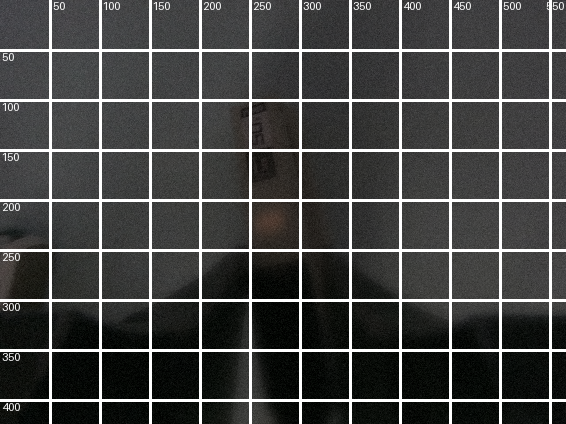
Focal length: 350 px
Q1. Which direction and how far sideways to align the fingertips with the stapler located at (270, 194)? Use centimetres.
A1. left: 0.6 centimeters

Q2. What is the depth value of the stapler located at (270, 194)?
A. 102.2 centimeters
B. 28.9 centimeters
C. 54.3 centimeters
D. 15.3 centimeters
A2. D

